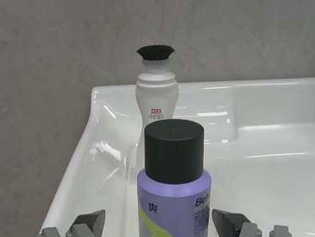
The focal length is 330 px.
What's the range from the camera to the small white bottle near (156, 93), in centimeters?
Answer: 31.7 centimeters
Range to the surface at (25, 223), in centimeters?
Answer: 60.1 centimeters
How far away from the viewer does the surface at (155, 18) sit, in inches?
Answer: 19.6 inches
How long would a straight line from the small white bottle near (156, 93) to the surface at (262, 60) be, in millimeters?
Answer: 274 millimeters
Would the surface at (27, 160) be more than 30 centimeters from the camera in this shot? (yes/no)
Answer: Yes
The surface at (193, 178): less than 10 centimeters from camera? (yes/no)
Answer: No
